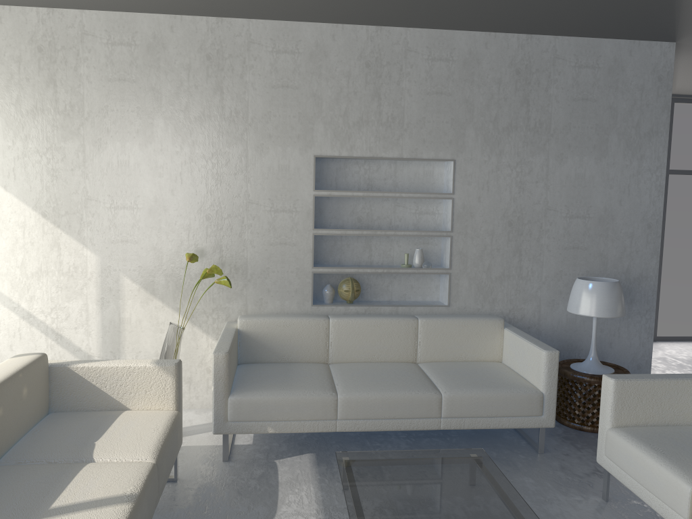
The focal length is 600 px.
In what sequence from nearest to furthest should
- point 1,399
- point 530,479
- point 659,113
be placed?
point 1,399, point 530,479, point 659,113

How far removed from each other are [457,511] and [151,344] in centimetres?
232

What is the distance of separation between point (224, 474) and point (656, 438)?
80.1 inches

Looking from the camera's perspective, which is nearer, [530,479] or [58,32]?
[530,479]

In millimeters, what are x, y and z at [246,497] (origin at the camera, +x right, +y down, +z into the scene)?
(-462, 1111, 2795)

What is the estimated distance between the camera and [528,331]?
4.14 metres

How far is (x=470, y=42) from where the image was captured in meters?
3.90

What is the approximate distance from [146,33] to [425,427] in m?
2.86

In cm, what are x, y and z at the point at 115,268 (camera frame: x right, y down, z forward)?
(-146, 6, 380)

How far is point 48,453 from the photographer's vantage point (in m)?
2.35

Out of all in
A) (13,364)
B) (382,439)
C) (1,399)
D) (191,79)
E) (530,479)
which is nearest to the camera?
(1,399)

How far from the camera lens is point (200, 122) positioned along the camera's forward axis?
377cm

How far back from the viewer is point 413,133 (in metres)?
3.92

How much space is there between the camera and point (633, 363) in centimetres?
425

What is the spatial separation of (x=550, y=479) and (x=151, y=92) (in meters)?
3.18

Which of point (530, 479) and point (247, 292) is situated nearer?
point (530, 479)

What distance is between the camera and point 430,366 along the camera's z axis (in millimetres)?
3716

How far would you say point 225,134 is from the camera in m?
3.79

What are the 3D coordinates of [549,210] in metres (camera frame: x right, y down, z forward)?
(1.38, -0.33, 4.07)

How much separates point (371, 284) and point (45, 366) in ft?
7.07

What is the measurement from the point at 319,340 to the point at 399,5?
6.69 ft

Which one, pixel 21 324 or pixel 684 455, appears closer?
pixel 684 455

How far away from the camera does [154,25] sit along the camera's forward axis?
12.1 feet
